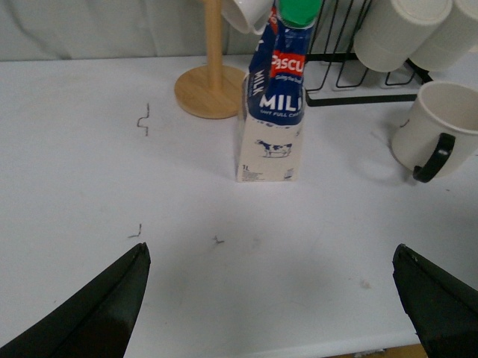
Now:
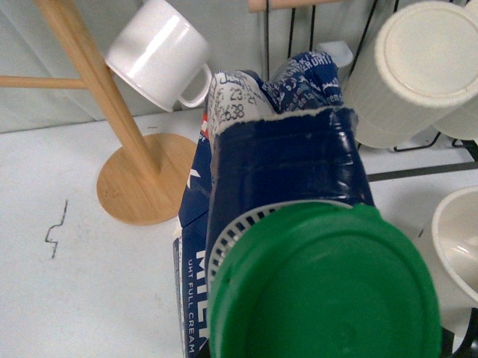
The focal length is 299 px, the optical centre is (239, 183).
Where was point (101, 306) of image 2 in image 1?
[192, 162]
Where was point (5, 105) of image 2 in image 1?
[98, 30]
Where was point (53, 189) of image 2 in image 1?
[134, 96]
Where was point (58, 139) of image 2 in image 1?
[129, 66]
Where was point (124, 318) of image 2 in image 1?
[211, 168]
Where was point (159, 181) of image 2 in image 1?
[223, 91]
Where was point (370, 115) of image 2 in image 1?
[380, 38]
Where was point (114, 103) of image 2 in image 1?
[217, 17]
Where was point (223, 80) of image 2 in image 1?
out of view
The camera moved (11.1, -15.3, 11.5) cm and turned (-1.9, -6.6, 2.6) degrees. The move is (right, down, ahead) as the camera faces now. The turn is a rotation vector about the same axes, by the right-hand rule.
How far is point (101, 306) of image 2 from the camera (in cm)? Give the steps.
Match in image 1: (192, 162)
Lens distortion: small
Corrected for the turn = (192, 162) rotated by (1.9, 6.6, -2.6) degrees = (226, 154)
Shift in y = 154 - 306 = -152 px
Pixels from centre = 154 - 183 = -29 px
Depth = (focal length * move down - pixels from centre * move ahead) / shift = (299 * (-15.3) - (-29) * 11.5) / (-152) = (-4574.7 - (-333.5)) / (-152) = -4241.2 / (-152) = 27.9 cm
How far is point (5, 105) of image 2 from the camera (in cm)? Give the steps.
Match in image 1: (98, 30)
Lens distortion: small
Corrected for the turn = (98, 30) rotated by (1.9, 6.6, -2.6) degrees = (129, 31)
Shift in x = 129 - 5 = 124 px
Pixels from centre = 129 - 239 = -110 px
Depth = (focal length * move right - pixels from centre * move ahead) / shift = (299 * 11.1 - (-110) * 11.5) / 124 = (3318.9 - (-1265)) / 124 = 4583.9 / 124 = 37.0 cm
